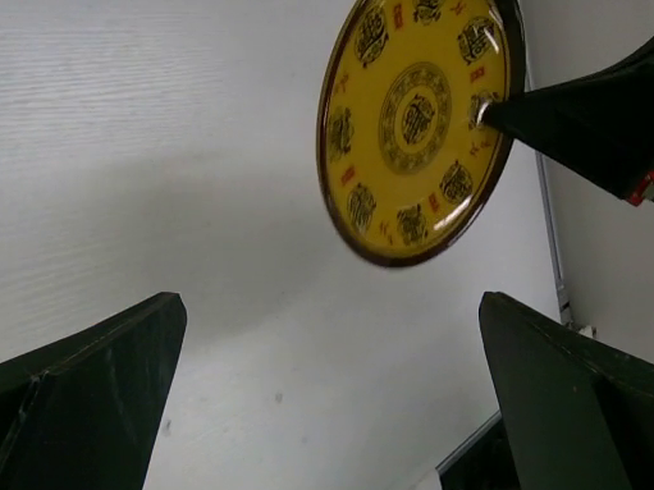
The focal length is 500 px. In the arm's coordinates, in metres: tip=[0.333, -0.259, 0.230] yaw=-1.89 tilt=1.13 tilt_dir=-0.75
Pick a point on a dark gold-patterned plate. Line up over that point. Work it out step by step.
Dark gold-patterned plate: pixel (429, 49)
Going straight down, the gripper lands at: (110, 295)
Gap right in the image ~ 0.083 m
Gap up in the image ~ 0.115 m
Image right, in the arm's axes = (cos(yaw), sin(yaw)) = (cos(-1.89), sin(-1.89)) = (-0.314, -0.949)
Image up, in the arm's axes = (-sin(yaw), cos(yaw)) = (0.949, -0.314)
Move = gap right * image right + gap up * image up = 0.083 * (-0.314, -0.949) + 0.115 * (0.949, -0.314) = (0.083, -0.115) m
Goal = tip + move = (0.333, -0.259) + (0.083, -0.115) = (0.416, -0.374) m
Distance to move = sqrt(0.083**2 + (-0.115)**2) = 0.142 m
Lined up before the move (within 0.02 m)? 0.142 >= 0.02, so no
